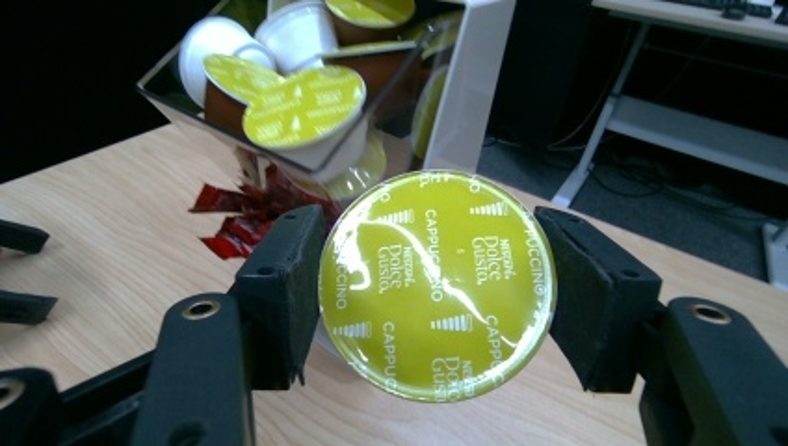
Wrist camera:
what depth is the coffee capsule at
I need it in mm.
approximately 76 millimetres

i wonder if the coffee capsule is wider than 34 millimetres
yes

